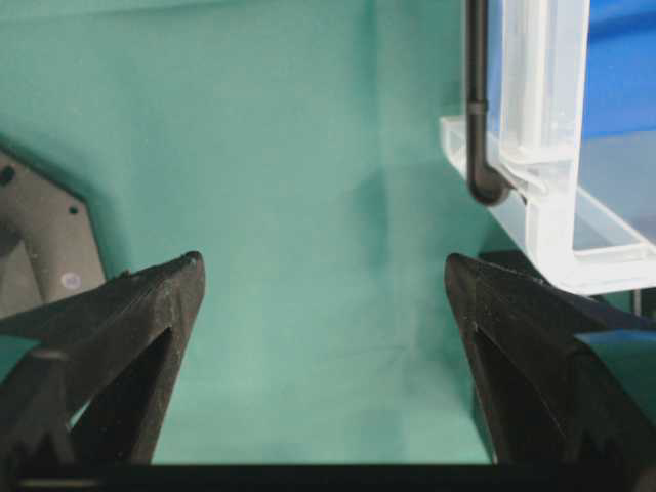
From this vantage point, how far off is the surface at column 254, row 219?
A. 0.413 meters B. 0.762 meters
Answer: A. 0.413 meters
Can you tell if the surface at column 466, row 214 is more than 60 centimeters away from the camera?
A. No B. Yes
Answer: A. No
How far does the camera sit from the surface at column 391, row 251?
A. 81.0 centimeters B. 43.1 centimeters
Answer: B. 43.1 centimeters
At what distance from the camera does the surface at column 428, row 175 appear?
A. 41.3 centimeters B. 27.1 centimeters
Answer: A. 41.3 centimeters
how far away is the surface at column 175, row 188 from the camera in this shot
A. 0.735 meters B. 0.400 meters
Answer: B. 0.400 meters
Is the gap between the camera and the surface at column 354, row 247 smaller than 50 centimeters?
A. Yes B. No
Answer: A. Yes
